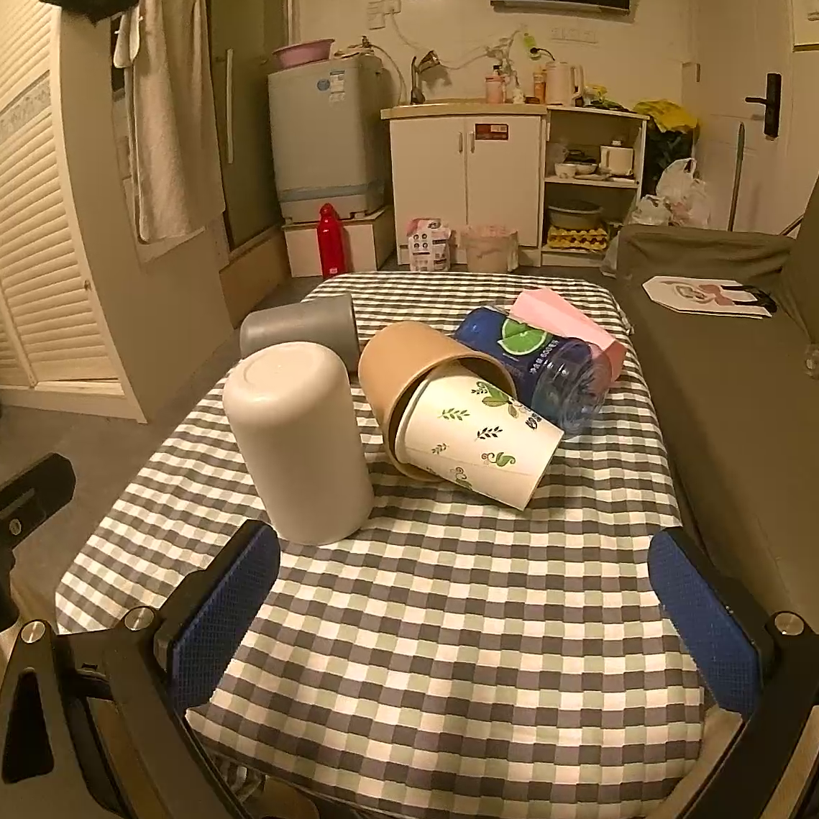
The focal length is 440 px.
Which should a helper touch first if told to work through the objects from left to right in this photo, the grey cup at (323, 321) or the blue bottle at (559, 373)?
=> the grey cup
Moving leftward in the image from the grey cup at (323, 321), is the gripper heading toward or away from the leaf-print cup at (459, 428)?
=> away from
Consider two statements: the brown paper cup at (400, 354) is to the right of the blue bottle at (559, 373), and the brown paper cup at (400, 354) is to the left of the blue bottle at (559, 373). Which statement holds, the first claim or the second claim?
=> the second claim
